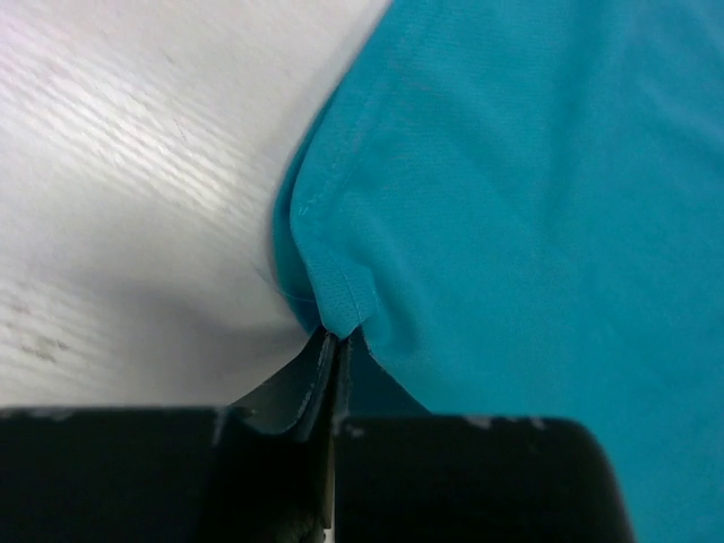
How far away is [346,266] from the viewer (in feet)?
0.49

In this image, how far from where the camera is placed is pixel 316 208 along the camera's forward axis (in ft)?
0.48

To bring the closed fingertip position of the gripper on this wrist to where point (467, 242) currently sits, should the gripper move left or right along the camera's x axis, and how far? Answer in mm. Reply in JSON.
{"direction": "right", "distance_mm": 47}

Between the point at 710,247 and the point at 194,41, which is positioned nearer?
the point at 194,41

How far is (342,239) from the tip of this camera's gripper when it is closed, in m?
0.03

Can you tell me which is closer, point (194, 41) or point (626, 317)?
point (194, 41)

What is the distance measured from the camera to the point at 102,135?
0.12 meters

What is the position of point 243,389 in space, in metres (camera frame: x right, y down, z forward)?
(-0.038, 0.037, 0.146)

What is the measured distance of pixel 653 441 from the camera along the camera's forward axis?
0.23 m

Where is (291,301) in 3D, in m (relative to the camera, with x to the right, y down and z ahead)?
(-0.023, 0.008, 0.150)

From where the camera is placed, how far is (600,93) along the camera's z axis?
191mm

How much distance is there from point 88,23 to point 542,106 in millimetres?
162

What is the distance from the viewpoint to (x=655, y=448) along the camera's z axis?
0.23 meters

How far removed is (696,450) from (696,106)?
182 mm

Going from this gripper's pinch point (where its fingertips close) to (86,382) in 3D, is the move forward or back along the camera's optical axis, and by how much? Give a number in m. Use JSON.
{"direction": "back", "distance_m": 0.024}

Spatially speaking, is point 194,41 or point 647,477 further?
point 647,477

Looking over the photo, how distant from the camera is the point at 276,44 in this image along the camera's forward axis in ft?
0.45

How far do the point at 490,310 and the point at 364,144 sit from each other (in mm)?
84

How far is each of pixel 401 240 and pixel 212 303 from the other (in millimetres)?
69

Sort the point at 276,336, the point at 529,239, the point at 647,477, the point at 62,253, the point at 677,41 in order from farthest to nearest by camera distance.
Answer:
the point at 647,477, the point at 677,41, the point at 529,239, the point at 276,336, the point at 62,253

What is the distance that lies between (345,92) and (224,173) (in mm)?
49

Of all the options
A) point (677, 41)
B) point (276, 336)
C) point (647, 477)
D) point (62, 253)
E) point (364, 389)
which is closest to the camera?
point (364, 389)

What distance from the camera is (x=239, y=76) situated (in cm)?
13.4

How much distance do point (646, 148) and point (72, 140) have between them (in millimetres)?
233

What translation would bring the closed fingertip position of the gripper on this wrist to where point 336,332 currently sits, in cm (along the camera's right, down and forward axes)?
(-0.2, -0.1, -2.0)

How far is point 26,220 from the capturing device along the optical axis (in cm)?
11.5

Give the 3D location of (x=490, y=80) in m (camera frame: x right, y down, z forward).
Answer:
(0.051, -0.076, 0.172)
